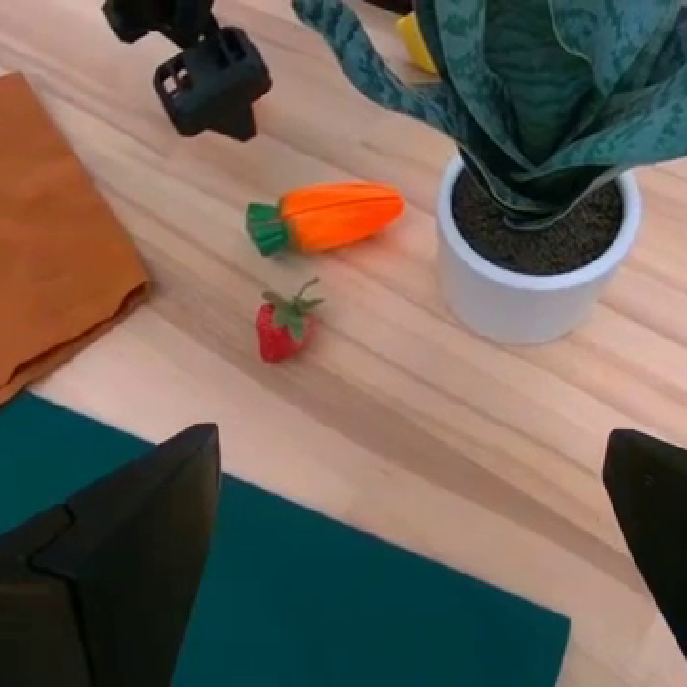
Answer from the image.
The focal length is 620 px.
the orange toy carrot width across: 1.4 inches
camera-to-green cloth seen at <329, 611> distance: 12.2 inches
proximity winner the potted plant vs the orange toy carrot: The potted plant
the orange toy carrot long side: 3.6 inches
